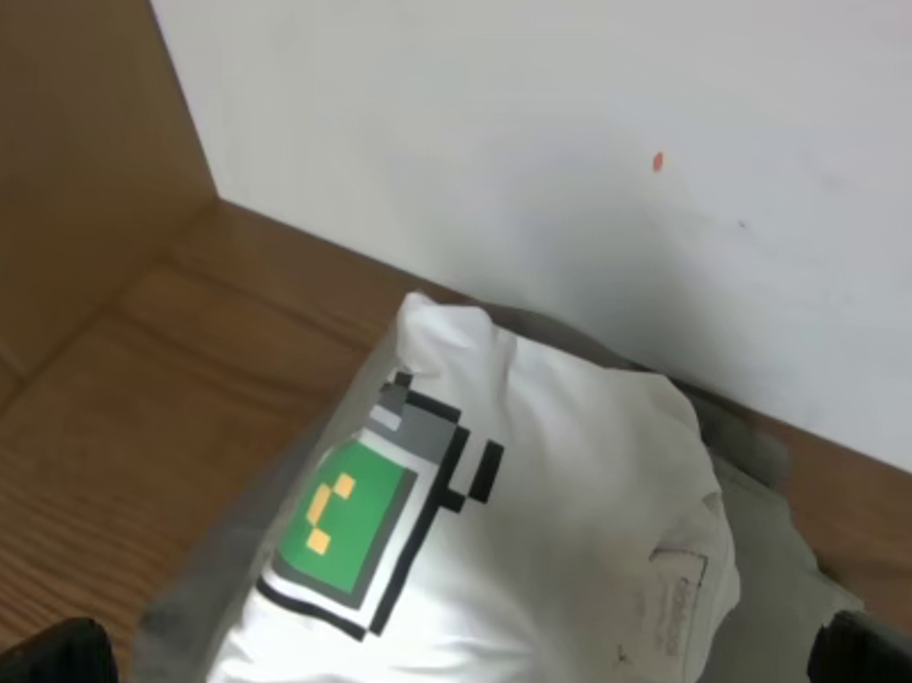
Prompt: So how long's the green square graphic? Measure in cm.
Response: ~6.0 cm.

Prompt: camera to the white cloth distance pls
Measure in cm.
Response: ~31.1 cm.

